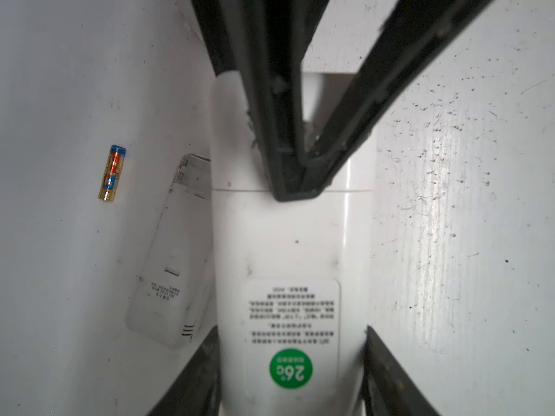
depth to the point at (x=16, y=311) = 21.2 centimetres.
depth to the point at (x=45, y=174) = 21.6 centimetres.
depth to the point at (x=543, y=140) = 15.3 centimetres.
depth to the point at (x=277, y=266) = 7.6 centimetres.
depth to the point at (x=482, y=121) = 16.0 centimetres.
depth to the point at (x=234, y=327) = 8.0 centimetres.
